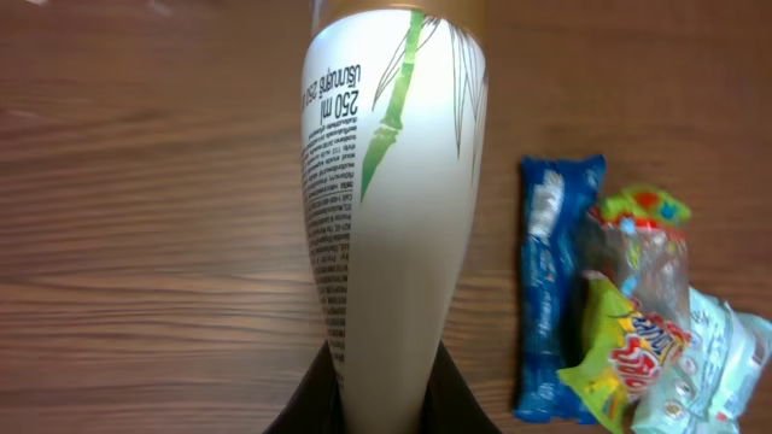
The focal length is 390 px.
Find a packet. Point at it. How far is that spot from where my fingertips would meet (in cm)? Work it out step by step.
Where the fingertips would meet: pixel (381, 358), depth ≈ 9.5 cm
Packet: pixel (633, 347), depth ≈ 22.6 cm
Ahead = object depth - fingertip depth = 22.6 - 9.5 = 13.1 cm
Right of the fingertips ≈ 14.7 cm
Down from the fingertips ≈ 4.2 cm
Straight-line distance = √(ahead² + right² + down²) = √(13.1² + 14.7² + 4.2²) = 20.1 cm
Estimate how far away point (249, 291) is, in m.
0.284
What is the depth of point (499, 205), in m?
0.312
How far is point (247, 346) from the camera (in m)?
0.280
